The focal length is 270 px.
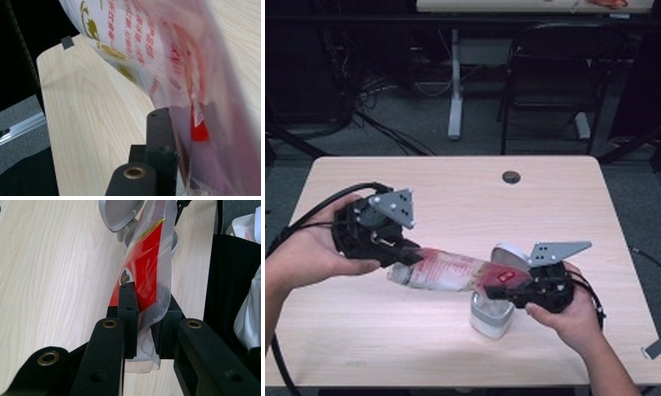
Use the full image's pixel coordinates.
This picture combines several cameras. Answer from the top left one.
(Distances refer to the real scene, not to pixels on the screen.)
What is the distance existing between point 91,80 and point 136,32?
303mm

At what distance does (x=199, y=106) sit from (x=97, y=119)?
0.26 m

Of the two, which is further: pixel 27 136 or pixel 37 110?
pixel 37 110

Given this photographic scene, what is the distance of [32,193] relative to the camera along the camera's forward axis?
15.25 inches

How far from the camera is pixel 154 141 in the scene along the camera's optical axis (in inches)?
3.52

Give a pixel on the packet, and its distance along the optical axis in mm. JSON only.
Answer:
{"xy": [166, 45], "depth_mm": 114}

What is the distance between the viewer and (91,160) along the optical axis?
308mm

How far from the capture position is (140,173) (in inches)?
2.98

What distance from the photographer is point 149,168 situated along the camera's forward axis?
0.08 m

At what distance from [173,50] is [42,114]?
139.2 cm

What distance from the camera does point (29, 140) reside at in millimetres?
1335

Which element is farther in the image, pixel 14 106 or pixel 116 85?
pixel 14 106

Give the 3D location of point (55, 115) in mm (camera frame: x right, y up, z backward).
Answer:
(-103, -25, -389)

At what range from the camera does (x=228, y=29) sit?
0.40 m

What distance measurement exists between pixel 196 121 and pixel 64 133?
0.927 ft

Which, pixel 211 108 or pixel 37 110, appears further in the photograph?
pixel 37 110

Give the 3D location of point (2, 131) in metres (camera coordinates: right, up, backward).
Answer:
(-0.637, -0.172, -1.419)

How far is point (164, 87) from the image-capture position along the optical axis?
0.425ft
